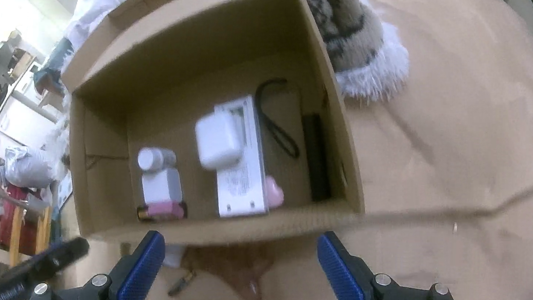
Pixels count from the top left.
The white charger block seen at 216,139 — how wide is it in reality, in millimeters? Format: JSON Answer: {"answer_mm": 42}
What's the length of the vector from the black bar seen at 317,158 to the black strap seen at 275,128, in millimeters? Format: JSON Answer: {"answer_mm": 55}
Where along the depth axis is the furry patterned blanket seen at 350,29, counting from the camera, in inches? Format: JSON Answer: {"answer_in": 8.7}
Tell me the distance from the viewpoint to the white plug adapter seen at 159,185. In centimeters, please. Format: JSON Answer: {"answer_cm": 25.0}
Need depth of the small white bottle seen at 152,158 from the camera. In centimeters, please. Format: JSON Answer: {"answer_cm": 23.2}
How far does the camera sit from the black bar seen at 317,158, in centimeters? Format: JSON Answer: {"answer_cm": 20.5}
